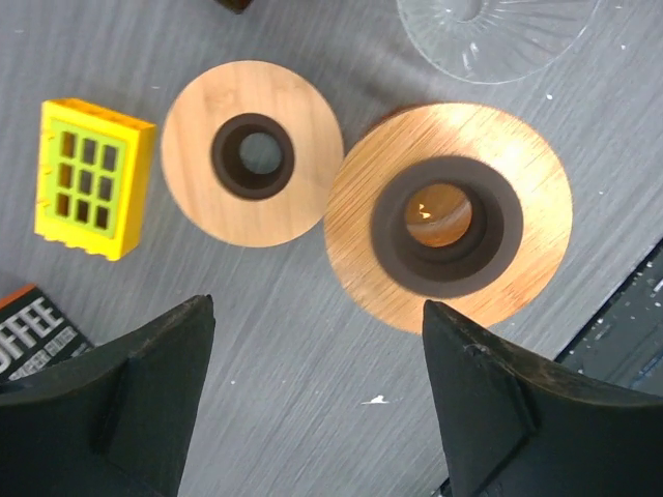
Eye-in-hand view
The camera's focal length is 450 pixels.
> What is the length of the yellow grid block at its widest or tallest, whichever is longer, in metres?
That's around 0.101 meters.
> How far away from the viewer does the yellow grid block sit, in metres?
About 0.289 meters.
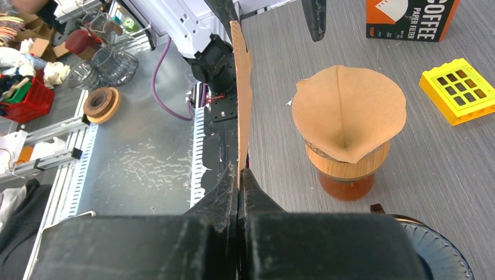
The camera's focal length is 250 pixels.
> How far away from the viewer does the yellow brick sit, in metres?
About 0.401 meters.
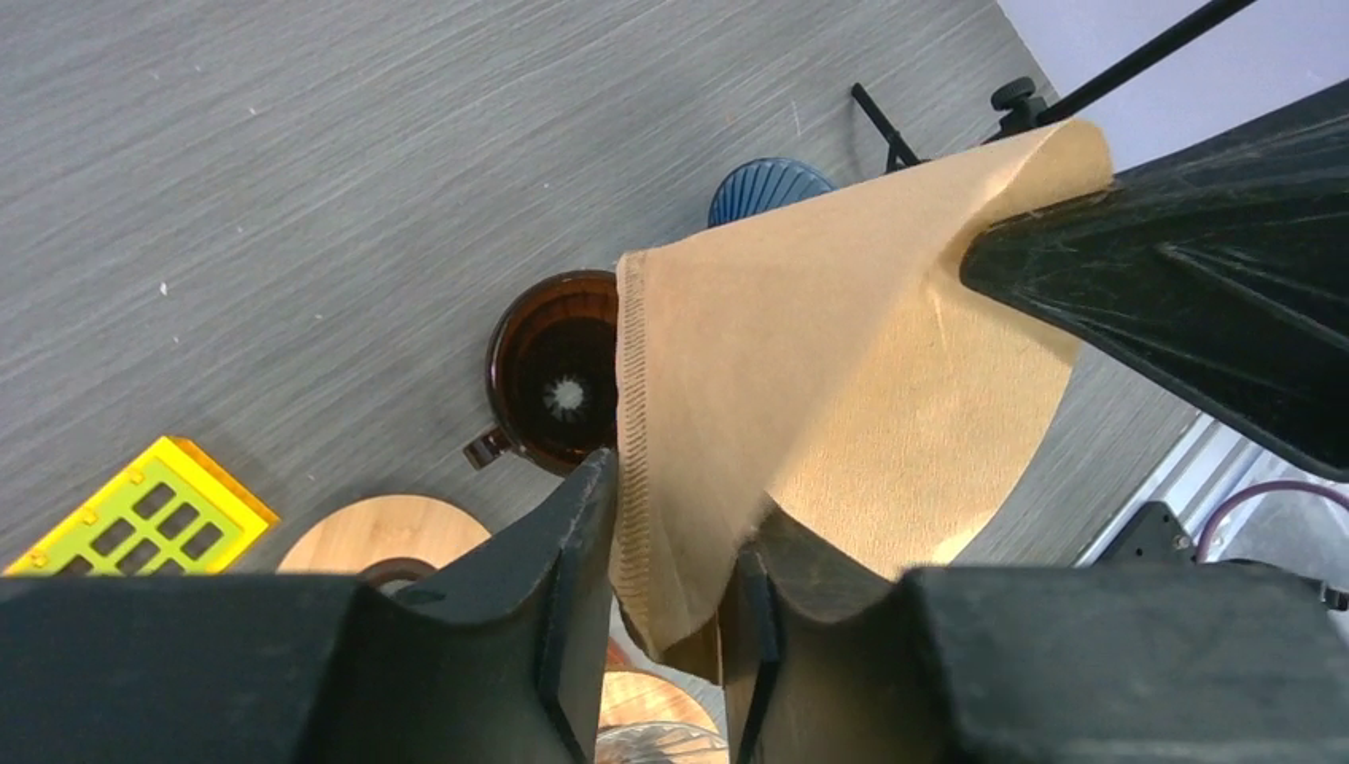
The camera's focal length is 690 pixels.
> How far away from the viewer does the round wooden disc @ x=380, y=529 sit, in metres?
About 0.351 meters.
